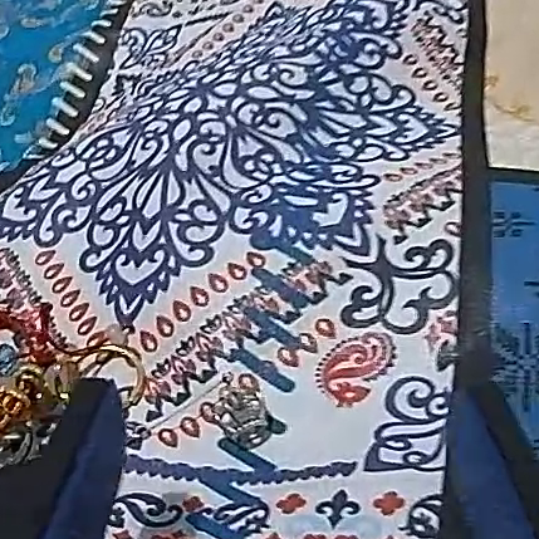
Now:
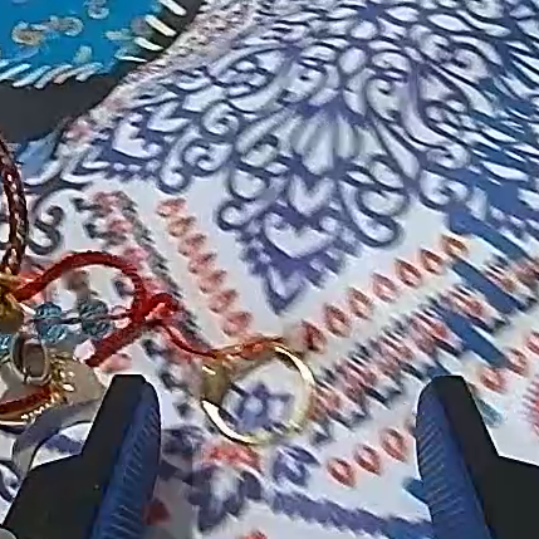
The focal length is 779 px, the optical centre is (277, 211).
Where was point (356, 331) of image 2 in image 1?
[179, 331]
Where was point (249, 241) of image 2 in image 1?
[104, 278]
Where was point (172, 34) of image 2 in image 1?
[67, 133]
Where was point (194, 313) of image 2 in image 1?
[63, 334]
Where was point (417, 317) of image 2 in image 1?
[224, 314]
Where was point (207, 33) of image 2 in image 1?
[92, 128]
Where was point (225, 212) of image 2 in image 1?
[87, 258]
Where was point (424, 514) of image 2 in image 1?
[231, 464]
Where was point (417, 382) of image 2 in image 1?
[226, 364]
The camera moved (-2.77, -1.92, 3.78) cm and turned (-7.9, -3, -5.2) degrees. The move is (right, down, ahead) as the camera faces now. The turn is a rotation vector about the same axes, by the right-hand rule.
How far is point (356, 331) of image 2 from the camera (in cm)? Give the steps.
Same point in image 1: (179, 331)
Lens distortion: small
Corrected for the turn = (179, 331) rotated by (7.9, 3, 5.2) degrees = (216, 215)
Parallax in x = 216 - 356 = -140 px
Pixels from centre = 216 - 277 = -61 px
Depth = (focal length * move right - pixels from centre * move ahead) / parallax = (779 * (-2.77) - (-61) * 3.78) / (-140) = (-2157.83 - (-230.58)) / (-140) = -1927.25 / (-140) = 13.8 cm
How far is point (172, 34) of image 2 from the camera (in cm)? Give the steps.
Same point in image 1: (67, 133)
Lens distortion: too large to triangulate
Estimated depth ~ 26.4 cm
